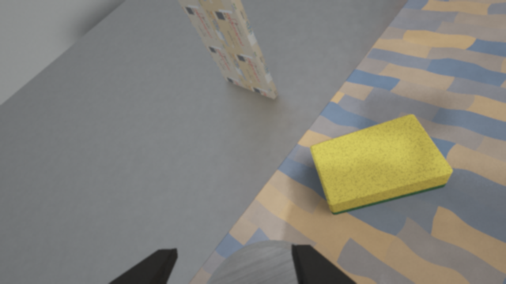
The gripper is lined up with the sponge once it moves 10.6 centimetres to the right and 0.3 centimetres up.
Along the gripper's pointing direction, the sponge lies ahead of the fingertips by 10.3 centimetres.
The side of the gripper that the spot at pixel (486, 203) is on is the right.
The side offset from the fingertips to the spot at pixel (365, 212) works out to 10.0 centimetres to the right.
